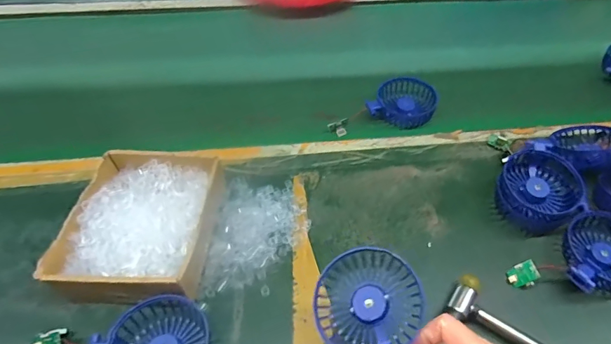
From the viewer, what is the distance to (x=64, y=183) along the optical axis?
0.55 meters

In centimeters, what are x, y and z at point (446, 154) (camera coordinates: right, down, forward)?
(19.3, -2.3, 53.9)

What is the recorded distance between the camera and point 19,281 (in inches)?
18.23

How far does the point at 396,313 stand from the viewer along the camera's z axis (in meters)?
0.35

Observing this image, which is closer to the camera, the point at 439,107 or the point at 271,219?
the point at 271,219

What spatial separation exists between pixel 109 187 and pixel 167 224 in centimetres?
9.4

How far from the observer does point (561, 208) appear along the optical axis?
44.5 centimetres

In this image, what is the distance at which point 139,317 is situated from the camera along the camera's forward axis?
0.42 m

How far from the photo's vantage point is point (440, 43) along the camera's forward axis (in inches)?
32.95

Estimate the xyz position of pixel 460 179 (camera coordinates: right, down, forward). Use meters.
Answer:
(0.206, 0.010, 0.521)

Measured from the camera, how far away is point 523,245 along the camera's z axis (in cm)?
46.0

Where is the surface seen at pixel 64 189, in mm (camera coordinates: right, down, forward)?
(-295, 22, 543)

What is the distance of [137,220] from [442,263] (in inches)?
13.16

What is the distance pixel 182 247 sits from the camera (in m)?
0.43

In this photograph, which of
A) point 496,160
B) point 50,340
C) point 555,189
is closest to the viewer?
point 50,340

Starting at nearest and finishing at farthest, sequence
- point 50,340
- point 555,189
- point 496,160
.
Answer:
point 50,340 → point 555,189 → point 496,160

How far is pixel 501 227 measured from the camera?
0.48 meters

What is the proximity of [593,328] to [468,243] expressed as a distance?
15.2 cm

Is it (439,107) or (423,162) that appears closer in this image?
(423,162)

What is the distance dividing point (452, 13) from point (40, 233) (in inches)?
31.31

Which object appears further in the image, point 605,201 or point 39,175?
point 39,175

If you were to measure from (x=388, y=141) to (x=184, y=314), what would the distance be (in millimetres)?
333

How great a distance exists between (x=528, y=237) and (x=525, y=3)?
0.62 metres
